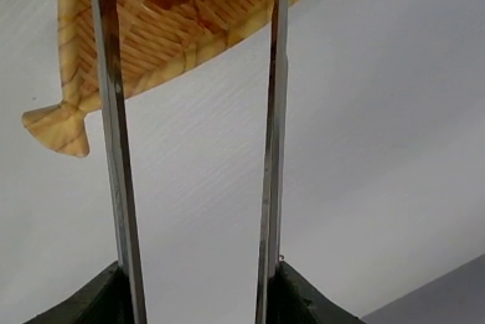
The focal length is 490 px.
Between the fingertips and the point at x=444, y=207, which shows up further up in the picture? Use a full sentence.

In the picture, the point at x=444, y=207 appears further up.

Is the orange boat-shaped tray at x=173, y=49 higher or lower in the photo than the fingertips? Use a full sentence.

In the photo, the orange boat-shaped tray at x=173, y=49 appears higher than the fingertips.

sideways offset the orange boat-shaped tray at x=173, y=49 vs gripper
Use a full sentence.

Centering the tool tip on the orange boat-shaped tray at x=173, y=49 calls for a sideways translation of 1.2 centimeters left.

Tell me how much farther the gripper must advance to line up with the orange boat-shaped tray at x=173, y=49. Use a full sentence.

Looking down the gripper's axis, the fingertips are behind the orange boat-shaped tray at x=173, y=49 by 10.8 centimeters.

